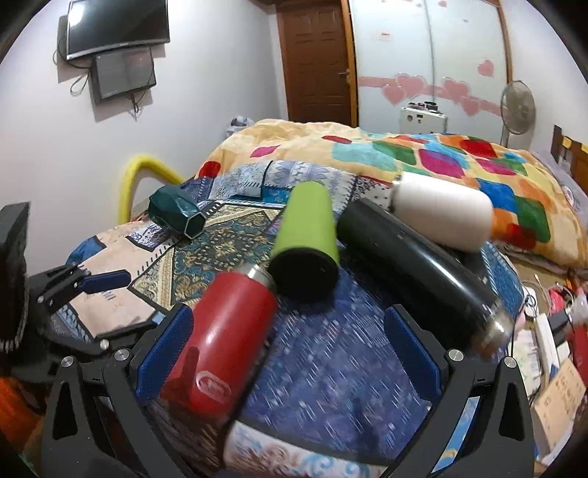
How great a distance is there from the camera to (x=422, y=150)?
2.012ft

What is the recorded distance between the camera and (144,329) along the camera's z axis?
0.435 ft

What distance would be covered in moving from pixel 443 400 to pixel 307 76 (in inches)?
114.03

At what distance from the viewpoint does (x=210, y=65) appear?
130.7 cm

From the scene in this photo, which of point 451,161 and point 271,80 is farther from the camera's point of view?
point 271,80

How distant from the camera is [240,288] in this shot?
15.7 cm

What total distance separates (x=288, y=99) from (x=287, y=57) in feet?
1.87

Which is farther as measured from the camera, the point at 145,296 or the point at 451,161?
the point at 451,161

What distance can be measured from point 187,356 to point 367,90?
215.6 centimetres

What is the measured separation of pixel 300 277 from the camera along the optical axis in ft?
0.64

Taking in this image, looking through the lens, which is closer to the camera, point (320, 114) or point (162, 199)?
point (162, 199)

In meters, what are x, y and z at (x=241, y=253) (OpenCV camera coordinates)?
(-0.058, 0.013, 0.286)

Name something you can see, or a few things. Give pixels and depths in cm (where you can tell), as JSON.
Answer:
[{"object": "floor", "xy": [530, 271]}, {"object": "dark green faceted cup", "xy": [179, 213], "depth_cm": 29.8}, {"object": "fan", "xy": [518, 106]}, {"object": "door", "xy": [315, 58], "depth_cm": 194.0}]

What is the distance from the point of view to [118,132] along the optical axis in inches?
34.55

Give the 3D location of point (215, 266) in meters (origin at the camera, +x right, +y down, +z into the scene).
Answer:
(-0.089, 0.028, 0.270)

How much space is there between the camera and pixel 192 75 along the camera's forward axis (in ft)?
3.93

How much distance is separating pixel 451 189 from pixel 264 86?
8.276 feet

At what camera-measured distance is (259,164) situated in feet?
1.97
